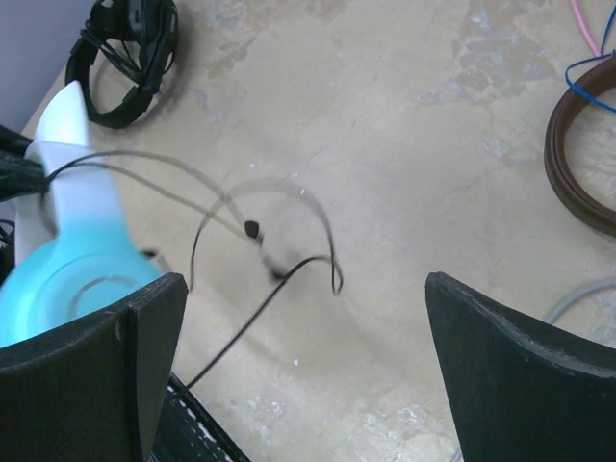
Can you tell how far the spot at (608, 231) is from the camera? Roughly is fine.
I'd say 0.30 m.
Estimate the camera's range to the spot at (186, 101). Roughly is fine.
0.52 m, roughly.
How far away does the spot at (216, 262) sit from the point where this was shot? Roughly is fine.
Approximately 0.44 m.
What's the depth to the spot at (401, 282)? Roughly is fine.
The camera is 0.36 m from the spot at (401, 282).
Along the viewing direction, how far away is the spot at (328, 346)? Roughly is fine.
Somewhere near 0.38 m.
